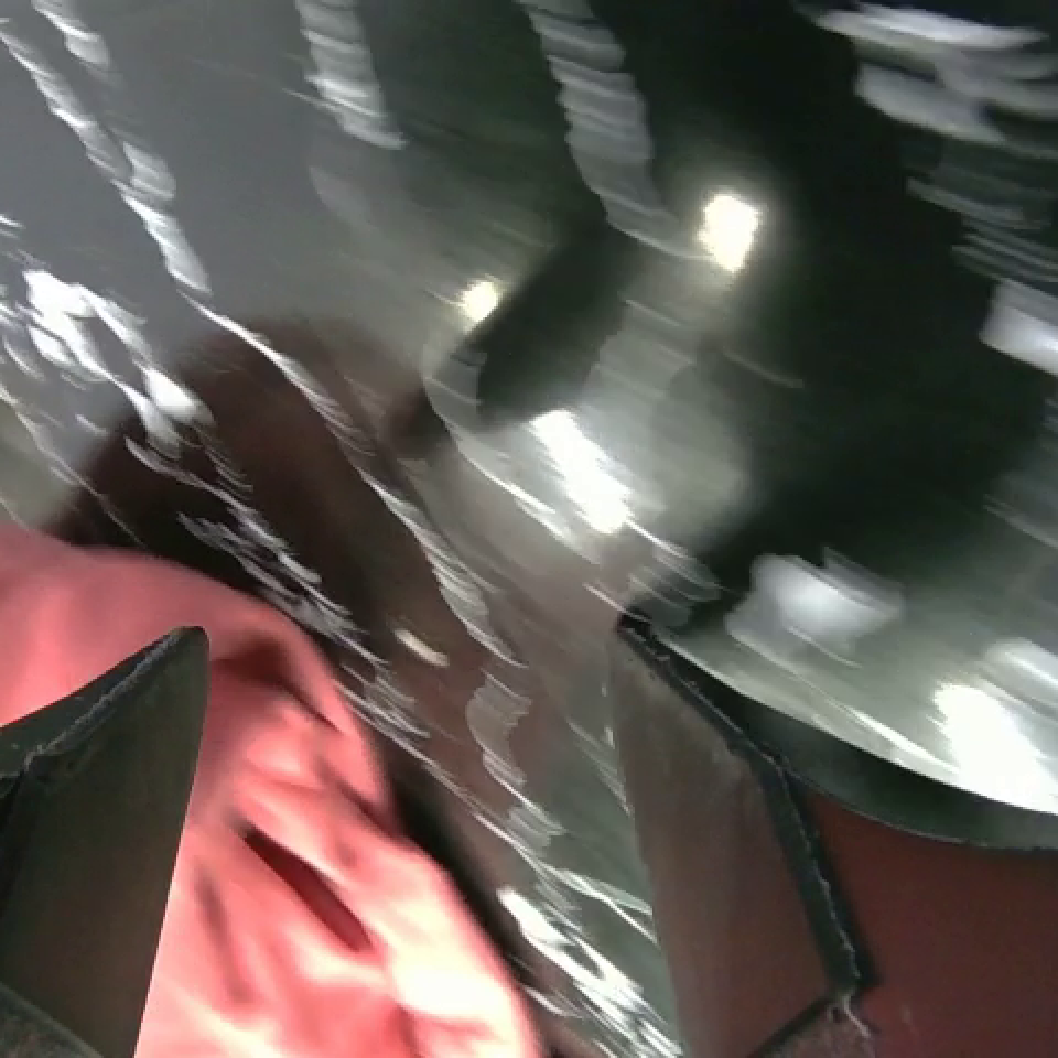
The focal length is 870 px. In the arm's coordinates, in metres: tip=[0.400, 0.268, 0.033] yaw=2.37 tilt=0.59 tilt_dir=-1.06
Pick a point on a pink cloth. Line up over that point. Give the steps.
Pink cloth: pixel (320, 937)
Going straight down, the gripper lands at: (463, 581)
Gap right in the image ≈ -0.019 m
Gap up in the image ≈ -0.109 m
Image right, in the arm's axes = (cos(yaw), sin(yaw)) = (cos(2.37), sin(2.37)) = (-0.717, 0.697)
Image up, in the arm's axes = (-sin(yaw), cos(yaw)) = (-0.697, -0.717)
Move = gap right × image right + gap up × image up = -0.019 × (-0.717, 0.697) + (-0.109) × (-0.697, -0.717) = (0.090, 0.065) m
Goal = tip + move = (0.400, 0.268) + (0.090, 0.065) = (0.490, 0.333) m
Distance to move = √(0.090² + 0.065²) = 0.111 m
Lined up already (within 0.02 m)? 0.111 ≥ 0.02, so no
